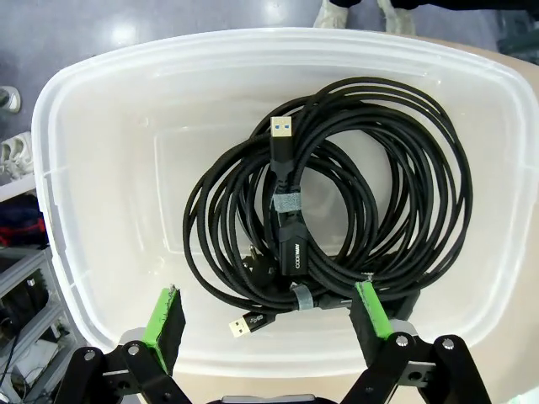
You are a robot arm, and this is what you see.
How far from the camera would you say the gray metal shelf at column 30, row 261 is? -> 107.4 centimeters
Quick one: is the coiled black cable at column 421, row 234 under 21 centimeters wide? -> yes
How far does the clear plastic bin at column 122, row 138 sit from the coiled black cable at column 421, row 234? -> 26.5 centimeters
